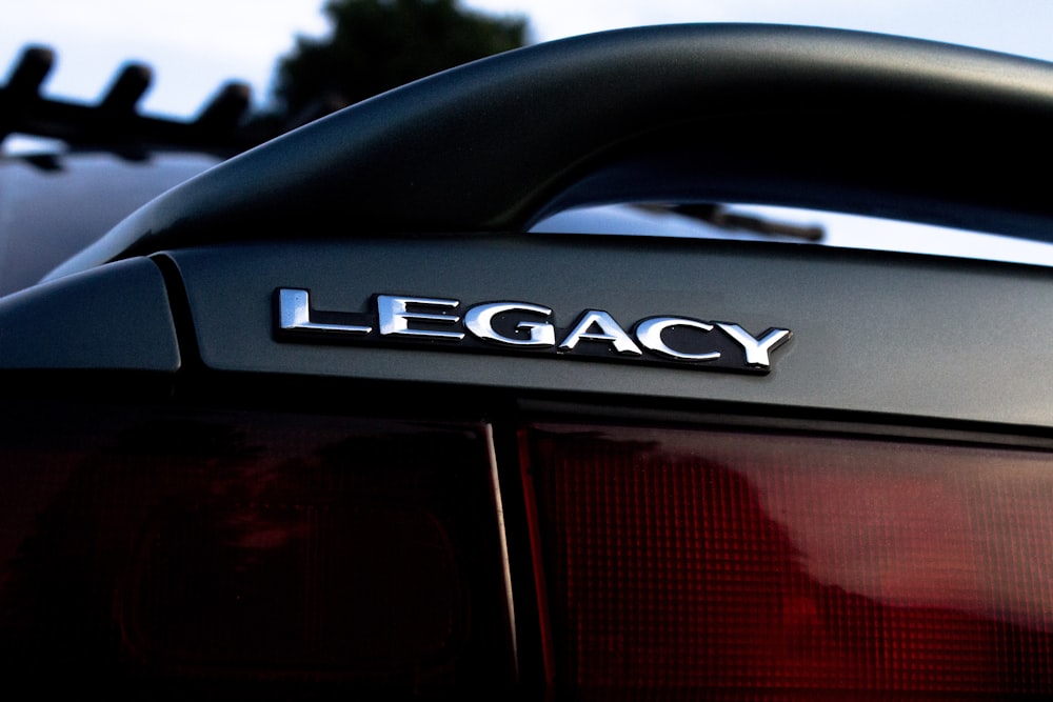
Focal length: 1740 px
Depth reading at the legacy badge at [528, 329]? 545 millimeters.
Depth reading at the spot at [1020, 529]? 552 millimeters.
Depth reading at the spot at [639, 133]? 602 millimeters.
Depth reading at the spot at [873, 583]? 541 millimeters.
